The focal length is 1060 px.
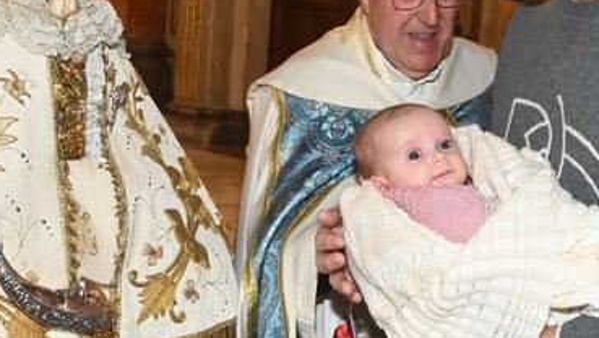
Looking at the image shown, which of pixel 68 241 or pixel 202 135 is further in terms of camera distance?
pixel 202 135

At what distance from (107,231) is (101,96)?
22 centimetres

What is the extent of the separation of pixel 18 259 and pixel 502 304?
29.4 inches

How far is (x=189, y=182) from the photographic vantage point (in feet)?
6.37

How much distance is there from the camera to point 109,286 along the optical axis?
175 centimetres

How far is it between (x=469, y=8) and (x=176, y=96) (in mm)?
3503

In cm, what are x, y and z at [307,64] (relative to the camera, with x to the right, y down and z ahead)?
(2, -26, 266)

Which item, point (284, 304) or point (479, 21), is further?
point (479, 21)

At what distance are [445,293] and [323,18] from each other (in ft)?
24.7

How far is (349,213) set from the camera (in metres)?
1.64

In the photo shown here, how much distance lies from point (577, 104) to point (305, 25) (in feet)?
24.8

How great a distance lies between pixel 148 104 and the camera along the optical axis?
1926 millimetres

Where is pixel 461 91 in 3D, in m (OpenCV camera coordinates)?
(0.43, -0.20, 2.75)

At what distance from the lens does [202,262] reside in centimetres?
189

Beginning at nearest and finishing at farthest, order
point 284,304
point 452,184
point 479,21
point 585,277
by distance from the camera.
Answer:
point 585,277 → point 452,184 → point 284,304 → point 479,21

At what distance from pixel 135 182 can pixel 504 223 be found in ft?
2.32

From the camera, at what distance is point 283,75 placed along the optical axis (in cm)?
262

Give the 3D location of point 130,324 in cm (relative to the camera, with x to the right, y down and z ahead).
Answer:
(-28, 26, 178)

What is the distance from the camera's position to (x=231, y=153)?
9169 mm

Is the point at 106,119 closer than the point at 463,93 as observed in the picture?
Yes

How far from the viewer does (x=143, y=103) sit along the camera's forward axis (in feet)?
6.30

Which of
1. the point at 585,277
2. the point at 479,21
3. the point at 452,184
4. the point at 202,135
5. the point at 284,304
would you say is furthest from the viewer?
the point at 202,135

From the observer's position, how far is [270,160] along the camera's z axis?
256 centimetres
